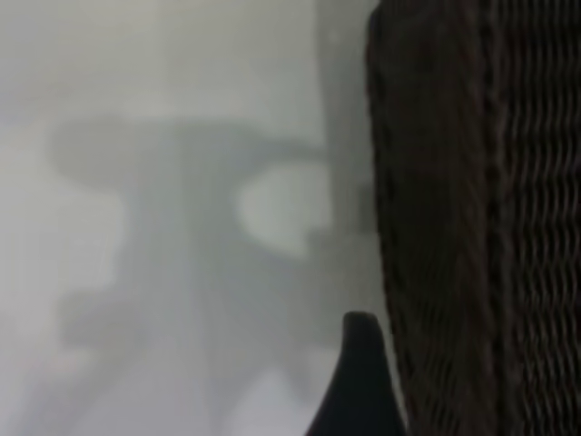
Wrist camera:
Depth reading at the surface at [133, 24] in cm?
24.8 centimetres

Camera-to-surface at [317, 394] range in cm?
27.6 centimetres

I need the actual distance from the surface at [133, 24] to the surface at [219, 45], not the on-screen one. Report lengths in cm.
3.8 centimetres

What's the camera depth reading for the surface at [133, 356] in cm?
25.5 centimetres

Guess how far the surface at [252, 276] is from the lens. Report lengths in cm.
26.5 centimetres

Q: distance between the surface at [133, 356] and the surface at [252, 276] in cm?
6.5 centimetres

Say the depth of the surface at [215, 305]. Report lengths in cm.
26.2 centimetres

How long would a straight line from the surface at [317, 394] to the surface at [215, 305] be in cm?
6.8 centimetres

